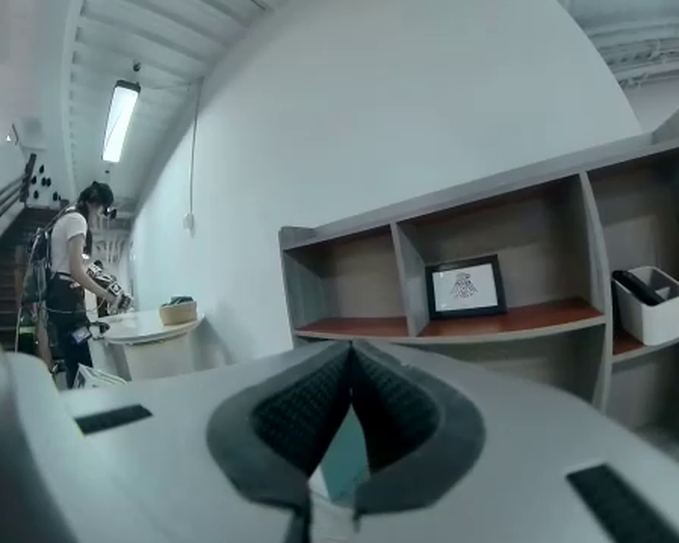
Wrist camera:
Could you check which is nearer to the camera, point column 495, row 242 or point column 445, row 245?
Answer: Point column 495, row 242 is closer.
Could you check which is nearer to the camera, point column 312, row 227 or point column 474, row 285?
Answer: Point column 474, row 285 is closer.
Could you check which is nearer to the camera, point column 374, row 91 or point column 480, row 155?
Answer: Point column 480, row 155 is closer.
